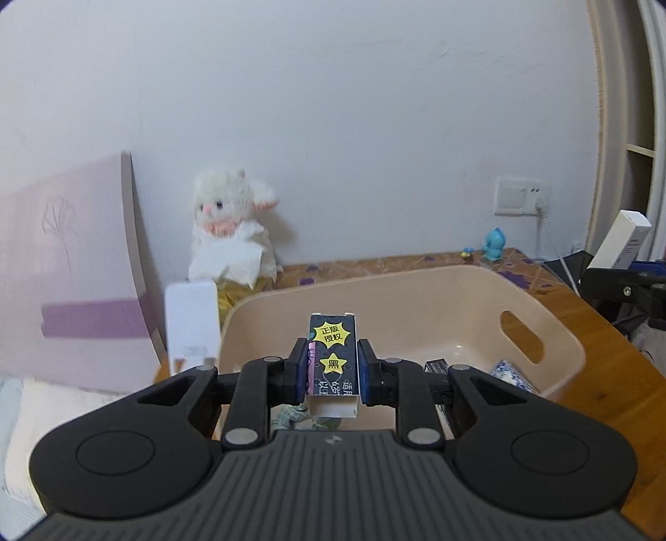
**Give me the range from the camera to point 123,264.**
~52.3 cm

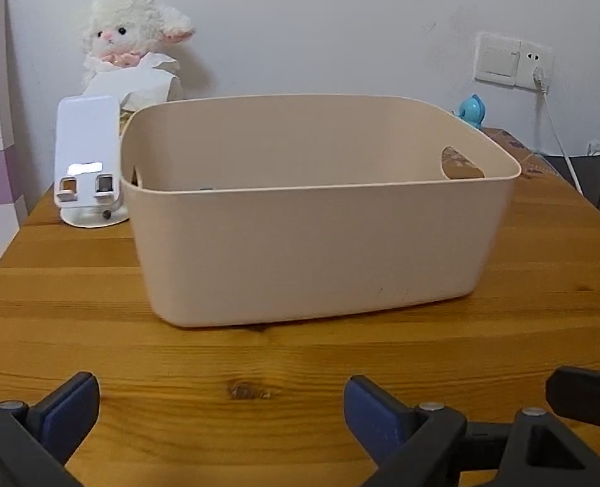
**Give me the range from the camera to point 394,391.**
~30.3 cm

